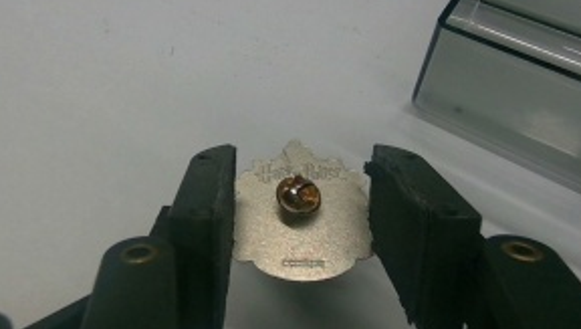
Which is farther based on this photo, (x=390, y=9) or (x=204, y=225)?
(x=390, y=9)

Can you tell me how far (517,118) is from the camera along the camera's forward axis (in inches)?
5.29

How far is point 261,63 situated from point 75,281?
9.9 centimetres

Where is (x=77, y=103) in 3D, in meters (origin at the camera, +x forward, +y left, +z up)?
(0.157, 0.079, 0.022)

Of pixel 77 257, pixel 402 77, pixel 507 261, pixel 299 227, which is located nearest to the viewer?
pixel 507 261

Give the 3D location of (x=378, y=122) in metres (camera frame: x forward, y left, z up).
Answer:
(0.154, -0.030, 0.015)

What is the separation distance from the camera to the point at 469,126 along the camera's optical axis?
14.8 centimetres

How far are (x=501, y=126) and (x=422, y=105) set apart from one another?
25 millimetres

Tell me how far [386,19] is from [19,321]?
167 millimetres

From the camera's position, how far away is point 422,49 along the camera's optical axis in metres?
0.17

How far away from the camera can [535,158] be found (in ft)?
0.48

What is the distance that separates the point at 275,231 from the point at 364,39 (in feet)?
0.35

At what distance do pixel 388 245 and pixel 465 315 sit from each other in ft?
0.06

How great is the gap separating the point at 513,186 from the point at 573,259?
0.03 meters

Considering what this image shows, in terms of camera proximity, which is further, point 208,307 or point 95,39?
point 95,39

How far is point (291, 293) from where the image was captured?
0.406ft

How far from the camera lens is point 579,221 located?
13.6 cm

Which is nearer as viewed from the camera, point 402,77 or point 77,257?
point 77,257

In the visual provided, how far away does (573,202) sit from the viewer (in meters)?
0.14

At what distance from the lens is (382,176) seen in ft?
0.29

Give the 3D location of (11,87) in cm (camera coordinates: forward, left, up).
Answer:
(16.1, 10.7, 2.9)

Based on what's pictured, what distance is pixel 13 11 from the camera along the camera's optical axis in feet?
0.60

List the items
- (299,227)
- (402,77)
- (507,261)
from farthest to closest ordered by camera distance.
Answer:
(402,77) > (299,227) > (507,261)
